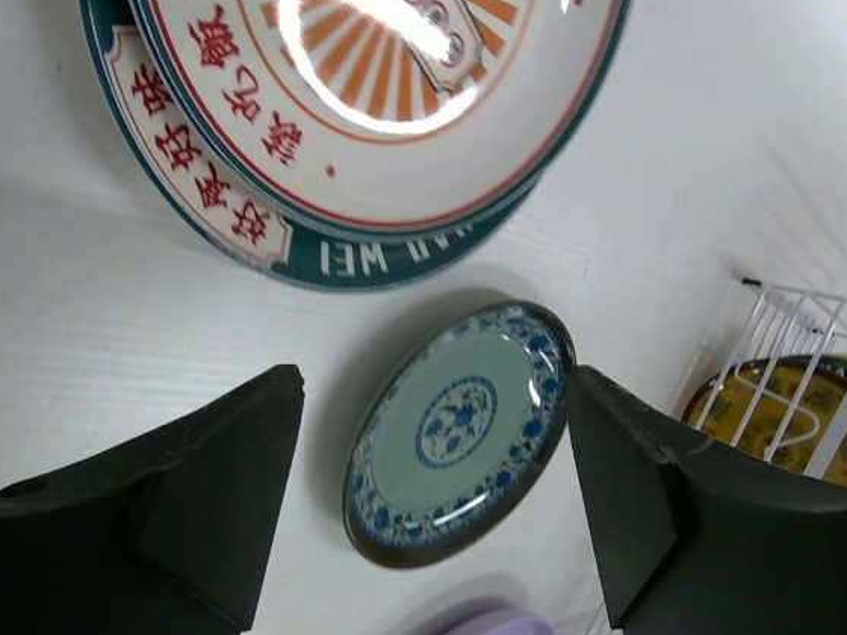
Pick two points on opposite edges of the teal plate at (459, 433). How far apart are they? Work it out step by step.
True size ≈ 14.5 cm
Edge pixels: (374, 561), (543, 309)
Size in pixels = √((543 - 374)² + (561 - 309)²) = 303 px
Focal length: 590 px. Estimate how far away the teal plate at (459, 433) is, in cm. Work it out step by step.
Distance = focal length × true size / size in pixels = 590 × 14.5 / 303 = 28.2 cm
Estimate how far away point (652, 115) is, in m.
0.314
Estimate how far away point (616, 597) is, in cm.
10.6
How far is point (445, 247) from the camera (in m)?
0.237
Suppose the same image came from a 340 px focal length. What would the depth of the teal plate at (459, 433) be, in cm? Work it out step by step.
Distance = focal length × true size / size in pixels = 340 × 14.5 / 303 = 16.3 cm
